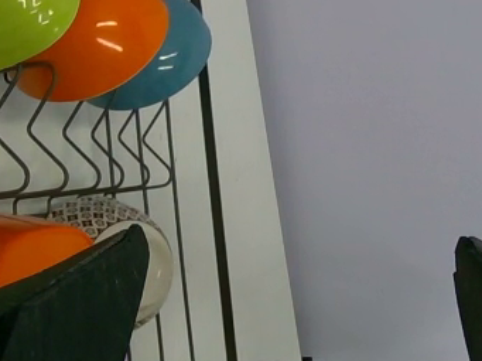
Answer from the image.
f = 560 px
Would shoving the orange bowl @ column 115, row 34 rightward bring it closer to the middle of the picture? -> yes
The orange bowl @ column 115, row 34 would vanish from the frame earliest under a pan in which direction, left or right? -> right
